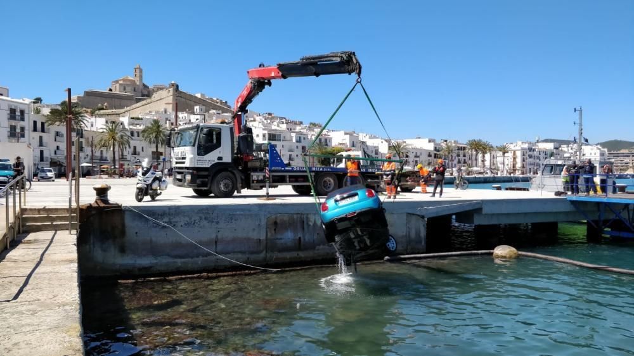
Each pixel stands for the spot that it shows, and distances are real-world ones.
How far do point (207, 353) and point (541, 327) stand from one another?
21.1 feet

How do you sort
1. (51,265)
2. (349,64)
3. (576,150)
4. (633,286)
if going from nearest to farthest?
(51,265) < (633,286) < (349,64) < (576,150)

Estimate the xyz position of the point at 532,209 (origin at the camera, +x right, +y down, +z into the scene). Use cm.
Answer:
(888, 132, 1995)

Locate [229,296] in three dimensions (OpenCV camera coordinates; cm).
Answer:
(-207, 281, 1150)

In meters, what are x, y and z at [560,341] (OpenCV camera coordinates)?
(4.42, 2.97, 8.77)

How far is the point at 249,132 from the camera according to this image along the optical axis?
61.1 ft

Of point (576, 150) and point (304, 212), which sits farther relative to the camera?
point (576, 150)

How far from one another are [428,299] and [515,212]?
32.2ft

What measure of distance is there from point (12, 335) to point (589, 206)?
22494mm

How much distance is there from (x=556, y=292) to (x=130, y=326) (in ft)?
32.8

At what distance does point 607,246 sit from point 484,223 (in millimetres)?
5540

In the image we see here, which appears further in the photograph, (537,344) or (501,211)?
(501,211)

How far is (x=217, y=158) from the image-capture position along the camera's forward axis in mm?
17391

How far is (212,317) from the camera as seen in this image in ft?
32.3

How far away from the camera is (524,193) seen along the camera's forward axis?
24562mm

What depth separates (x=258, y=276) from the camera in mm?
13617

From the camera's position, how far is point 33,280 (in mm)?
7449

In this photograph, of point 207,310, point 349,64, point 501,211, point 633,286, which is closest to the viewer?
point 207,310

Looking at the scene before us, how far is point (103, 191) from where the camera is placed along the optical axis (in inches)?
524

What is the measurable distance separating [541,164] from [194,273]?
23.6 meters

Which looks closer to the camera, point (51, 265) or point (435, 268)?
point (51, 265)

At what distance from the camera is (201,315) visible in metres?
9.93

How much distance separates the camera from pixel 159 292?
38.4ft
